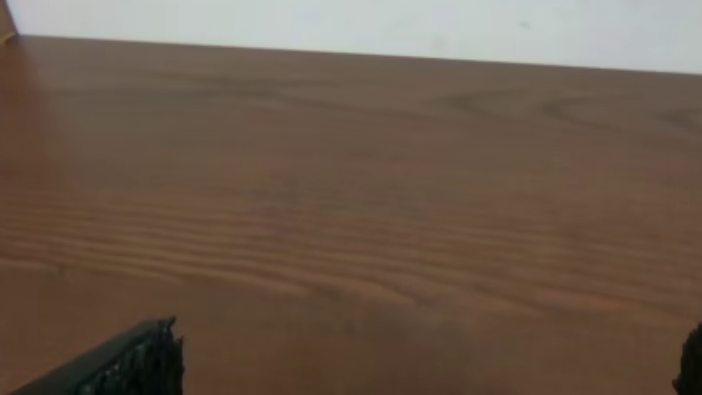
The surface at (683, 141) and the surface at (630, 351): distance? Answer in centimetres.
Around 23.9 centimeters, point to point.
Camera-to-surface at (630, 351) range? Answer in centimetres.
About 28.6 centimeters from the camera.
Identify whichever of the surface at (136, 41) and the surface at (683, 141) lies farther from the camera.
Farther: the surface at (136, 41)
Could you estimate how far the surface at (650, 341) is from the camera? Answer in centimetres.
The depth is 29.0 centimeters.
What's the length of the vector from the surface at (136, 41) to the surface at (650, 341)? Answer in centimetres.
It's about 61.6 centimeters.
